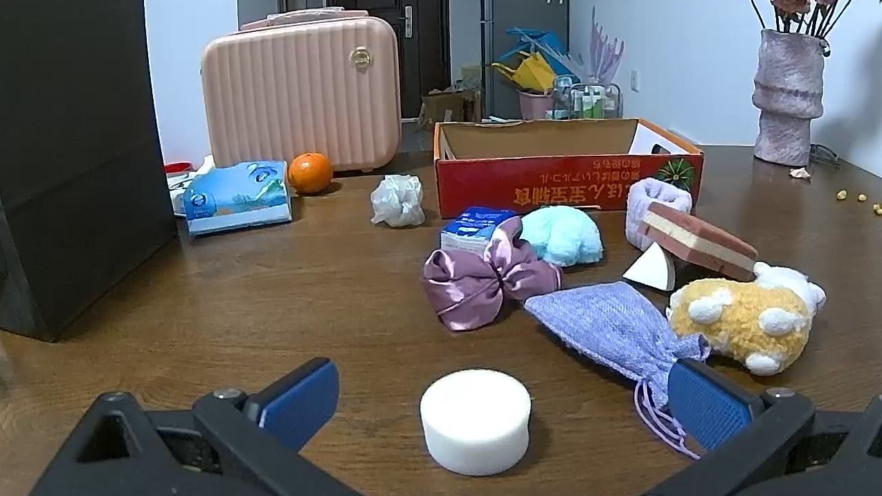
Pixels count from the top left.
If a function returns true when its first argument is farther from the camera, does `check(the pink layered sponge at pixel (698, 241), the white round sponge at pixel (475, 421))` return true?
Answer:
Yes.
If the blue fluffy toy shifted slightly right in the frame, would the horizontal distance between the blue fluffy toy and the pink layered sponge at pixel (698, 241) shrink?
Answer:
Yes.
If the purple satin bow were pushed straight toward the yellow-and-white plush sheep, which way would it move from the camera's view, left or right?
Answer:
Right.
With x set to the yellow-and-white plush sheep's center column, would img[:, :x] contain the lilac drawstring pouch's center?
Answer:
Yes.
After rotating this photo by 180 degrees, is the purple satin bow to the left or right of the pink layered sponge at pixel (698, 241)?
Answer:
Right.
